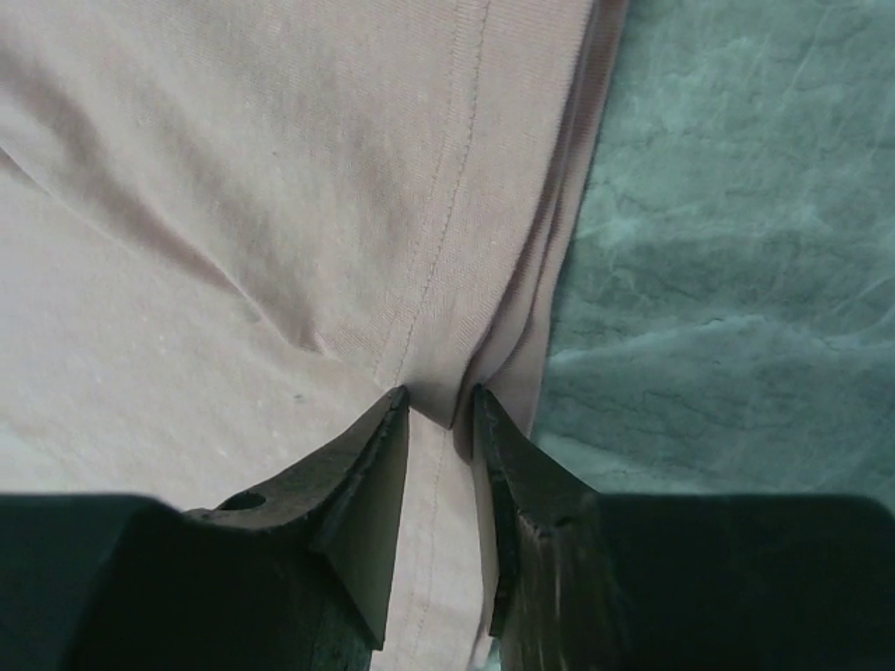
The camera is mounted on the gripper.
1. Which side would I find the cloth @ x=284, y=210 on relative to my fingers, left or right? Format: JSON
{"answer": "left"}
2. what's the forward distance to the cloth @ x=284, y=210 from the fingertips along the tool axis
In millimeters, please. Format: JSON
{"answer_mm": 39}
